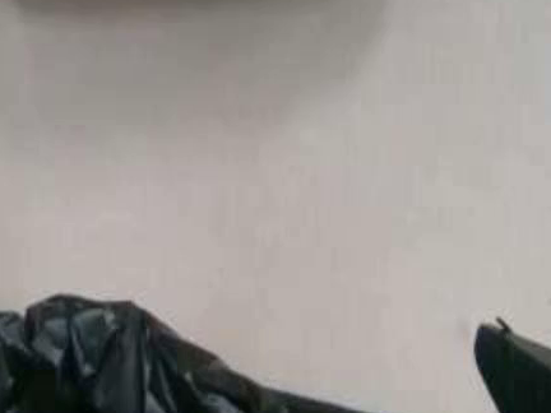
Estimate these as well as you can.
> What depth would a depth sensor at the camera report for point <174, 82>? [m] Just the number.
0.508
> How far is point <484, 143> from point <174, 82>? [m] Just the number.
0.239
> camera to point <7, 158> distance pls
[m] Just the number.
0.561
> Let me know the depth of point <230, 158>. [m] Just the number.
0.534
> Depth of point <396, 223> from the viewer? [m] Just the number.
0.543
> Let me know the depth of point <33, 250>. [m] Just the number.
0.609
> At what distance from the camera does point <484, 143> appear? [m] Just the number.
0.502
